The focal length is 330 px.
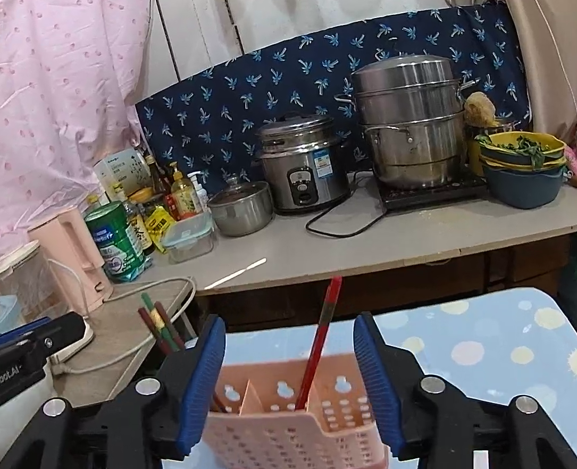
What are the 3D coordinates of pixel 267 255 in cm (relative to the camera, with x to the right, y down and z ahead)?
(-5.0, 4.9, 77.0)

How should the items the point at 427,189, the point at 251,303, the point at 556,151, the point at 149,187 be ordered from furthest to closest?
the point at 149,187 > the point at 251,303 > the point at 427,189 > the point at 556,151

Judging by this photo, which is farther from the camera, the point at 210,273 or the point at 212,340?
the point at 210,273

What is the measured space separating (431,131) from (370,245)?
12.08 inches

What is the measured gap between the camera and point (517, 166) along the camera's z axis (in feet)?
1.91

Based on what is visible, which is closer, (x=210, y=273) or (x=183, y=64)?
(x=210, y=273)

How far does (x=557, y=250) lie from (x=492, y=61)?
2.070 feet

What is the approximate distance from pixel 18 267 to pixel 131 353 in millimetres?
287

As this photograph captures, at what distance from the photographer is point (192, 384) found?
8.1cm

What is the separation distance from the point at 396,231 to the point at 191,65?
1.02m

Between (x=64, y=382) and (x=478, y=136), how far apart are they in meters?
1.07

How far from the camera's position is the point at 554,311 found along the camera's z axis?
0.38m

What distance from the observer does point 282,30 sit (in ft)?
3.48

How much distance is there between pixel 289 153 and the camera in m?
0.87

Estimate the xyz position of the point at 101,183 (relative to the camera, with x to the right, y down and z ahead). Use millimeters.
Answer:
(-656, -183, 1019)

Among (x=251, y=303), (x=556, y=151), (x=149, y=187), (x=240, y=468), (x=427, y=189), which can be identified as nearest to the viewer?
(x=240, y=468)

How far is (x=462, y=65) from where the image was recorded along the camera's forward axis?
2.958 ft

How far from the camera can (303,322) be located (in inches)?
33.24

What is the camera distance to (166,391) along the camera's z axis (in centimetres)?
7.7

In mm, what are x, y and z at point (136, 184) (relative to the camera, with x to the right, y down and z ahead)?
(-569, -191, 1139)

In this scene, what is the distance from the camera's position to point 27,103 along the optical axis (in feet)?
2.14

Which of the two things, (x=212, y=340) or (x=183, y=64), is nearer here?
(x=212, y=340)

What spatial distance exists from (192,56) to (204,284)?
94.4 centimetres
